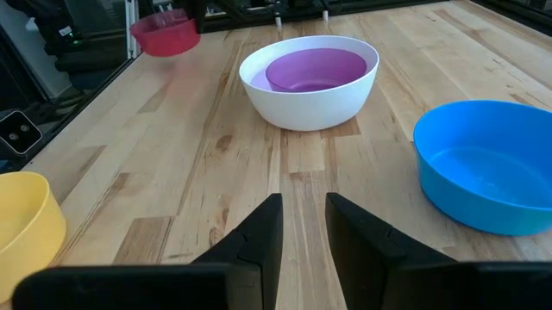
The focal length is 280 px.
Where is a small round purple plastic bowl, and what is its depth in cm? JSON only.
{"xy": [316, 69], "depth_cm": 39.4}
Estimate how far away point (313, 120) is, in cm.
30.6
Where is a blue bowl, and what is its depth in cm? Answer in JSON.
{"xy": [484, 140], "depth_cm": 25.5}
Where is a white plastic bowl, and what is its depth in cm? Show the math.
Position in the image: (313, 110)
Opposite edges: (245, 89), (374, 77)
Apparent size = sqrt((374 - 245)^2 + (89 - 77)^2) = 130 px
Actual size ≈ 13.7 cm
Distance = focal length * actual size / apparent size = 280 * 13.7 / 130 = 29.5 cm
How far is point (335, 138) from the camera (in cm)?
30.9
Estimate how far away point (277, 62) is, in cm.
38.3
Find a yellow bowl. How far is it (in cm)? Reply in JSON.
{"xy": [37, 250], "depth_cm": 21.6}
